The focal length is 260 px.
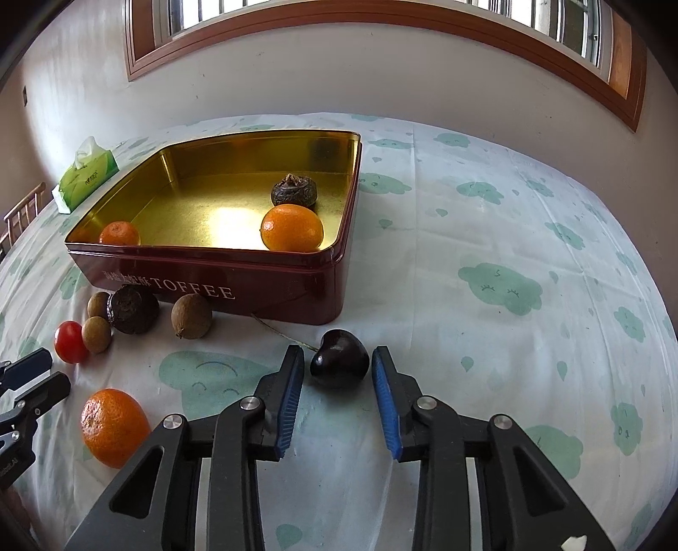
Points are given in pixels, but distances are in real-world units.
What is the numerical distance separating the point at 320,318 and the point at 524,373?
4.96 inches

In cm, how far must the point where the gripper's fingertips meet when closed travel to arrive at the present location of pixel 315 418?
3.3

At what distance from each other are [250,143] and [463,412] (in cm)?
28.9

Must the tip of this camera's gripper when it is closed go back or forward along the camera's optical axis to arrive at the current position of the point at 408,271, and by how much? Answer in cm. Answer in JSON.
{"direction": "forward", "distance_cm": 3.9}

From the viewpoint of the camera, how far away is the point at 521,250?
7.38 inches

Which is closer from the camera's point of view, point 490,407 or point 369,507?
point 369,507

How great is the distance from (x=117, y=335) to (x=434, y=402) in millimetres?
191

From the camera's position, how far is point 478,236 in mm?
195

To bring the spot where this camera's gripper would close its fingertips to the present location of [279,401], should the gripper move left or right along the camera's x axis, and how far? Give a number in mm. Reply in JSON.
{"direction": "left", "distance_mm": 21}

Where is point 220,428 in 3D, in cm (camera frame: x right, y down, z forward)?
(-3.4, 4.1, 6.3)

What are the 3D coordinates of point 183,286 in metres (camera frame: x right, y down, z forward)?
(-0.089, -0.001, 0.131)

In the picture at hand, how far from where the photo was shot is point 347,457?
98mm

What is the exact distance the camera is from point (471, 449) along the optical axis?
61mm

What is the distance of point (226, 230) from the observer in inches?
7.65

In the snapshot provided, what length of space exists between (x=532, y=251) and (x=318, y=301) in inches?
7.83

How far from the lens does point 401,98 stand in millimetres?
451

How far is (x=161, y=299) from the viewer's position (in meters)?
0.15

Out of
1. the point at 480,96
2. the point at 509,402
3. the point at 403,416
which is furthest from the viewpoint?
the point at 480,96

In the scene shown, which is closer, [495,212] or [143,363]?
[143,363]

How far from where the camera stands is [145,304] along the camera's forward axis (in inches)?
5.10

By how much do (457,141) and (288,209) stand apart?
35.6 cm

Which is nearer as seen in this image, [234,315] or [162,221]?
[234,315]

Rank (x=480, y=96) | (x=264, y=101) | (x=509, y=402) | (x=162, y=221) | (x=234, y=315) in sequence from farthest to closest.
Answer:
(x=264, y=101) > (x=480, y=96) > (x=162, y=221) > (x=234, y=315) > (x=509, y=402)

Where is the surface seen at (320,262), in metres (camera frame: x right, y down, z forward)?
(-0.007, -0.010, 0.109)

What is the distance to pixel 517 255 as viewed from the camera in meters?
0.18

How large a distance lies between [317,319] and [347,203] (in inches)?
2.47

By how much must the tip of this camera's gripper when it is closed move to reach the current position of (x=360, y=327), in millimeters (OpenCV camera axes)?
(11, -15, 12)
